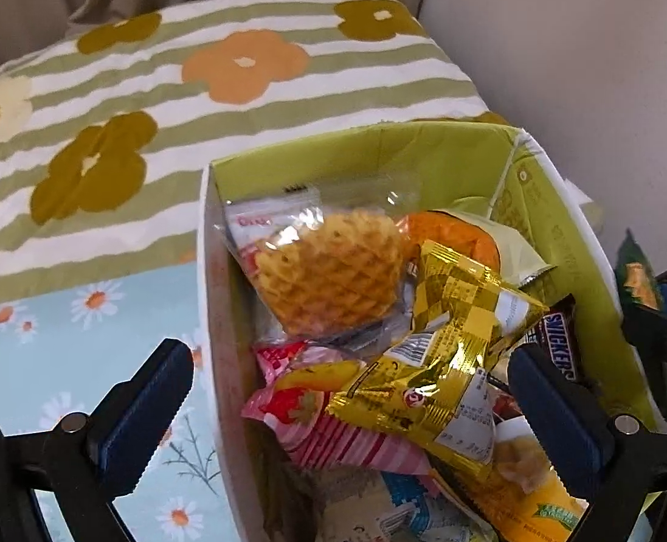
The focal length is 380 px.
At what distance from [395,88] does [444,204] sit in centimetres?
53.8

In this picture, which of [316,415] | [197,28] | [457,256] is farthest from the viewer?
[197,28]

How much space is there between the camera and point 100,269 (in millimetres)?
508

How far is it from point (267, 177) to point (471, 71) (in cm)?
96.2

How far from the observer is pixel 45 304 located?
1.015ft

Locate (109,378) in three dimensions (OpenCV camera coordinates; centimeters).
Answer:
(-20.1, 10.0, 28.3)

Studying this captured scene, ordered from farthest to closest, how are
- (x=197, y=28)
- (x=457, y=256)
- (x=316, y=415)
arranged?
1. (x=197, y=28)
2. (x=457, y=256)
3. (x=316, y=415)

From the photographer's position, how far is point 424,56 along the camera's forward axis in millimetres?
801

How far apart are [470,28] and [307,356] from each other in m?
1.07

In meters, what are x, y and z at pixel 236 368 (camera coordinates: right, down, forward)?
(-0.057, 0.057, 0.209)

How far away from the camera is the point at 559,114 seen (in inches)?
27.38

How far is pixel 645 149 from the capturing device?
20.02 inches

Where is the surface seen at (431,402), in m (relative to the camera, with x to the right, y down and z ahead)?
(0.045, 0.062, 0.163)

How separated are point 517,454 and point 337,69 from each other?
0.83 metres

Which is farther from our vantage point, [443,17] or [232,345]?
[443,17]

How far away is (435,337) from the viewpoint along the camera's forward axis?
0.581 ft

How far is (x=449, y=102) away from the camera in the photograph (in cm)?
72.4

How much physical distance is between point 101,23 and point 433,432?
4.310 ft

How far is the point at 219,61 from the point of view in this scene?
75.4 cm

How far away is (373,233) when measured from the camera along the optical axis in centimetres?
19.8

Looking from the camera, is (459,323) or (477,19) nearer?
(459,323)

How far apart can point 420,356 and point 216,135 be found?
2.066 feet
